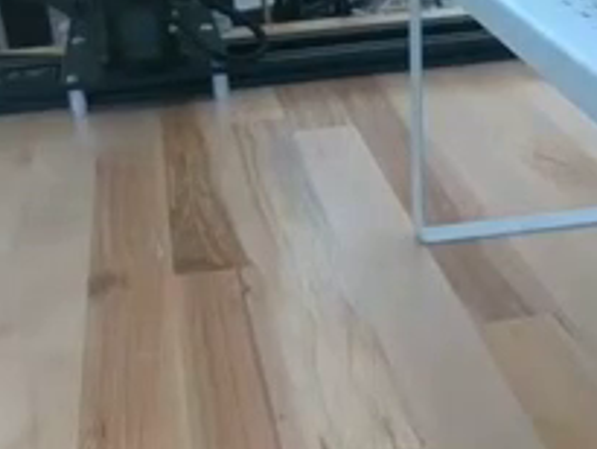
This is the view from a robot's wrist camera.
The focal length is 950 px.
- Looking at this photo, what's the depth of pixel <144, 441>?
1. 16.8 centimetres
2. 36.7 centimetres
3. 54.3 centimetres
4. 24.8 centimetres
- 2
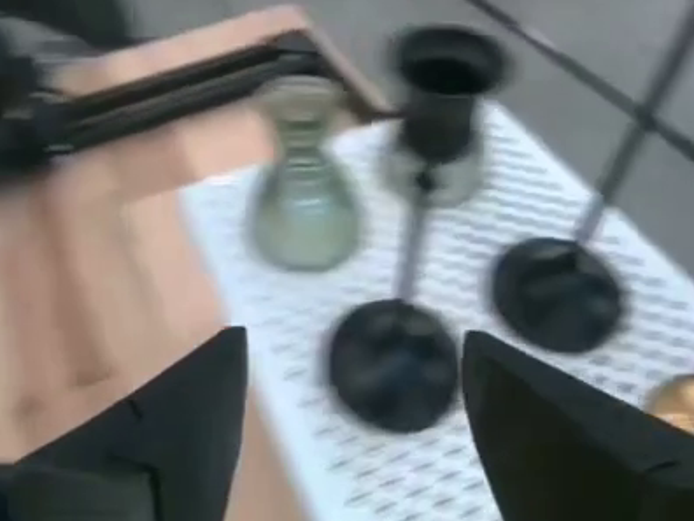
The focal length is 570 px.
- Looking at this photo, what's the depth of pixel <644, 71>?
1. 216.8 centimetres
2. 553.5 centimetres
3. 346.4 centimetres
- 1
